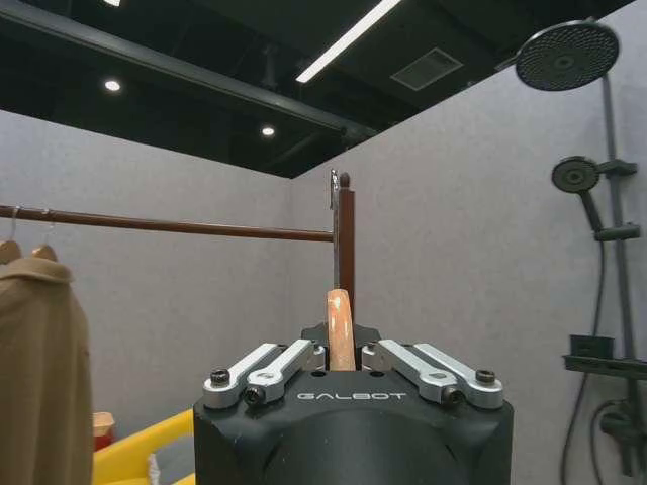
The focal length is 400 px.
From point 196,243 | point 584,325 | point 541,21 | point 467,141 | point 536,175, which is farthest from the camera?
point 541,21

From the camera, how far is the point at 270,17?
3524 mm

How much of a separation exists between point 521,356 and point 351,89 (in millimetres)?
4277

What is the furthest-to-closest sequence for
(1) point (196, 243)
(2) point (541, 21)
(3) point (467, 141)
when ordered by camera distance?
1. (2) point (541, 21)
2. (1) point (196, 243)
3. (3) point (467, 141)

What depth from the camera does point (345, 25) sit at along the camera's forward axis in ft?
11.79

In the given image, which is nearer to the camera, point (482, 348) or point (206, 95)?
point (482, 348)

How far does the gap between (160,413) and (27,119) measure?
175.8 cm

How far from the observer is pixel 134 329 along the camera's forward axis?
2256mm

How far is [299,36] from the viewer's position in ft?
12.27

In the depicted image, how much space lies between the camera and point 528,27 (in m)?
3.51

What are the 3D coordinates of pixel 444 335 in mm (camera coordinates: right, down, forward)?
(517, 378, 1638)

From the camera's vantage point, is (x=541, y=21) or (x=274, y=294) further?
(x=541, y=21)

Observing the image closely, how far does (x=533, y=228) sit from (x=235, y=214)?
185.8 cm

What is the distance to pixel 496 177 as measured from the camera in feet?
4.99

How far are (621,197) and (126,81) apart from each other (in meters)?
5.80

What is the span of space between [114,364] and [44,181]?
1.06m

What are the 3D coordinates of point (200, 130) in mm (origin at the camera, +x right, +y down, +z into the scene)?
(-1740, -1674, 5813)

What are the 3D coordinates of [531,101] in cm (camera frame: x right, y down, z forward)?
(77.5, -52.4, 144.1)

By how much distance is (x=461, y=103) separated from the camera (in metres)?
1.70

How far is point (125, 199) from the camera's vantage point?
7.616ft

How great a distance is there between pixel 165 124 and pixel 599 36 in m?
5.54

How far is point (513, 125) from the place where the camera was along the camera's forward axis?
4.882 ft

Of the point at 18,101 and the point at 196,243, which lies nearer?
the point at 196,243
